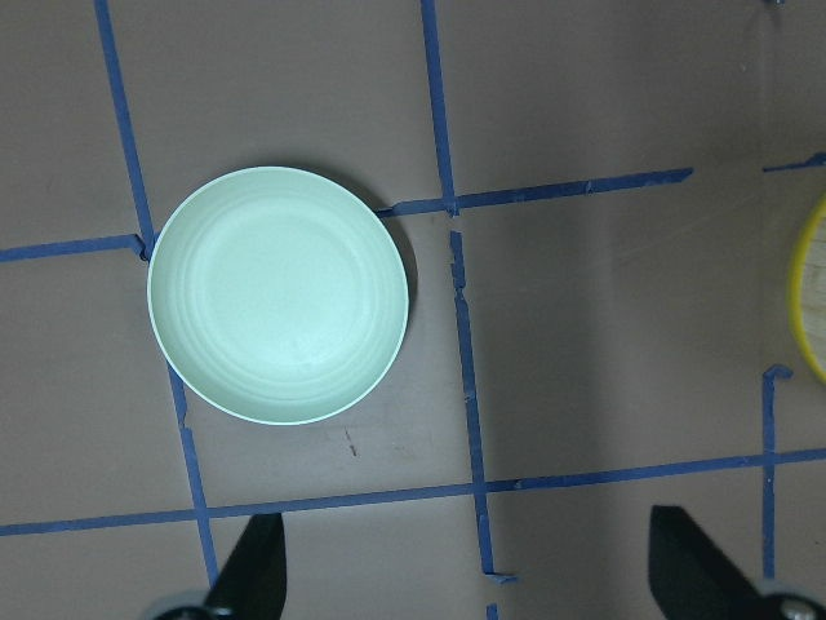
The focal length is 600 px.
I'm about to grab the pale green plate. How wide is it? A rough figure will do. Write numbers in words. twenty centimetres
